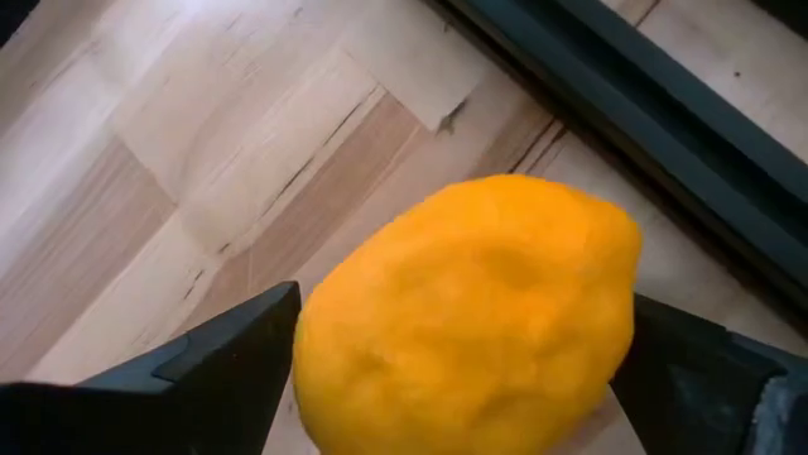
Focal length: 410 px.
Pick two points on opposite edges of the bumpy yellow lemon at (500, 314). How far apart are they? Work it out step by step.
Real span ~ 6.3 cm
Edge pixels: (299, 314), (634, 314)
Span in pixels = 634 - 299 = 335 px
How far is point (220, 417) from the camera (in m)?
0.069
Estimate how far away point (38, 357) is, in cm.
14.1
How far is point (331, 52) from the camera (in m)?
0.124
